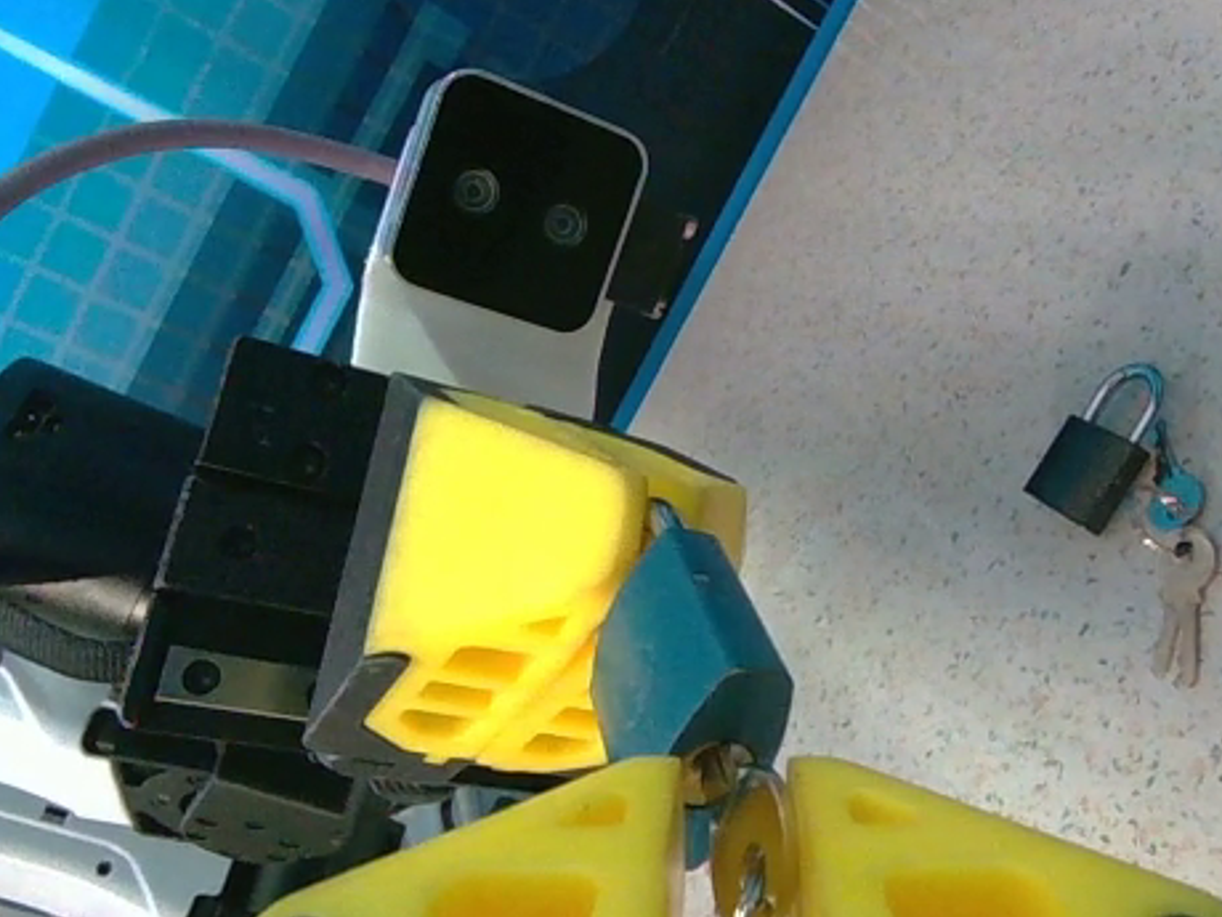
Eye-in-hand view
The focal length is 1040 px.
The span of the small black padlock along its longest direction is 5.2 centimeters.
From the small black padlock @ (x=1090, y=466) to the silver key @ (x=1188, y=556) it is 4.0 centimeters.
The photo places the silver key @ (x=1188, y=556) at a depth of 26.8 centimeters.
